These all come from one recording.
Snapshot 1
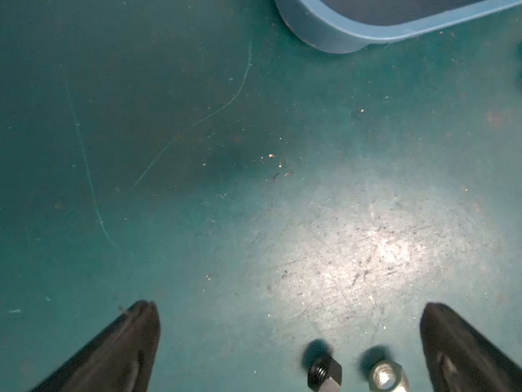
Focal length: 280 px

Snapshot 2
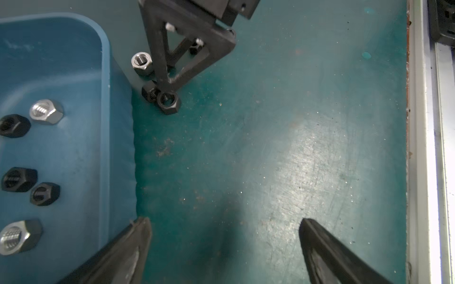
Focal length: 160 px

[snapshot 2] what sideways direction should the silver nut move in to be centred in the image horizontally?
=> Right.
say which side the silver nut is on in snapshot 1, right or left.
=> Right.
